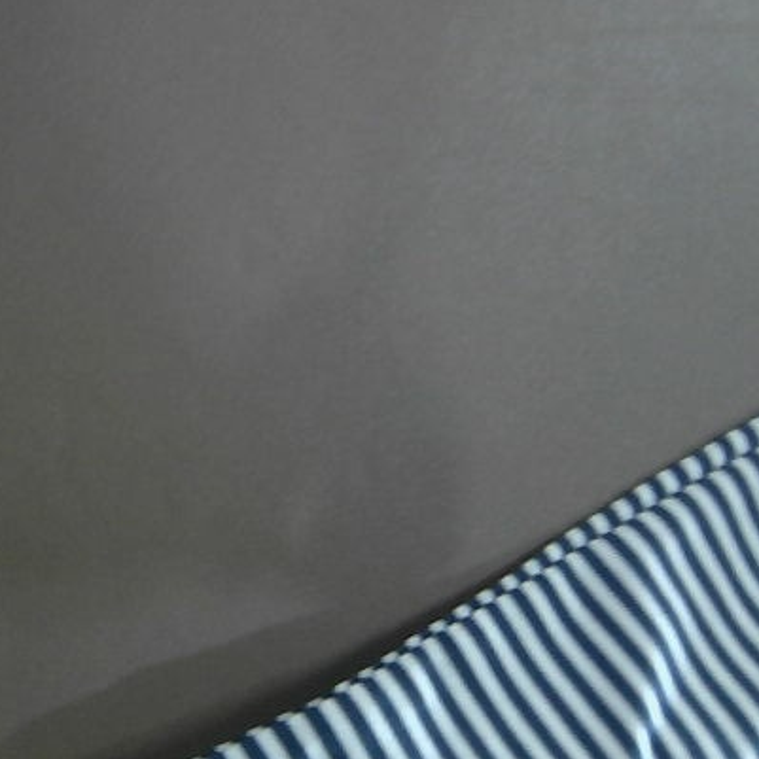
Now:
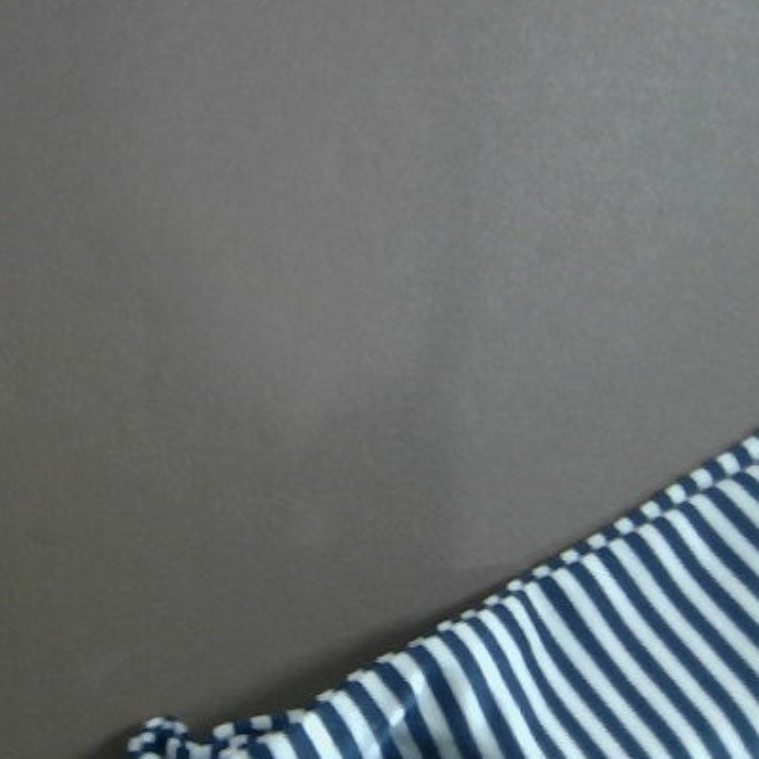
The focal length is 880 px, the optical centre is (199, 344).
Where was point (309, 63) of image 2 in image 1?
[219, 158]
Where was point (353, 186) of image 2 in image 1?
[259, 272]
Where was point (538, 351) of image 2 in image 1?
[431, 420]
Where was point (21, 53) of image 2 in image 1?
out of view
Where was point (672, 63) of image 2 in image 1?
[557, 152]
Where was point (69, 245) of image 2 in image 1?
out of view
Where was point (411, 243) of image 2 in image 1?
[314, 323]
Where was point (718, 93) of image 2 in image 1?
[599, 180]
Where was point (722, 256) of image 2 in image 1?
[601, 329]
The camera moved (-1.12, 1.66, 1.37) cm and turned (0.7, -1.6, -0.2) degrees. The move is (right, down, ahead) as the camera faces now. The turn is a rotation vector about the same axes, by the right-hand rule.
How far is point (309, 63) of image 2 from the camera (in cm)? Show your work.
In image 1: (219, 158)
Lens distortion: small
Without the rotation = (219, 158) rotated by (-0.7, 1.6, 0.2) degrees = (244, 169)
Shift in y = 169 - 63 = 106 px
Pixels from centre = 169 - 344 = -175 px
Depth = (focal length * move down - pixels from centre * move ahead) / shift = (880 * 1.66 - (-175) * 1.37) / 106 = (1460.8 - (-239.75)) / 106 = 1700.55 / 106 = 16.0 cm
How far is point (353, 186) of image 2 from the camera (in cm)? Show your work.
In image 1: (259, 272)
Lens distortion: small
Without the rotation = (259, 272) rotated by (-0.7, 1.6, 0.2) degrees = (284, 283)
Shift in y = 283 - 186 = 97 px
Pixels from centre = 283 - 344 = -61 px
Depth = (focal length * move down - pixels from centre * move ahead) / shift = (880 * 1.66 - (-61) * 1.37) / 97 = (1460.8 - (-83.57)) / 97 = 1544.37 / 97 = 15.9 cm
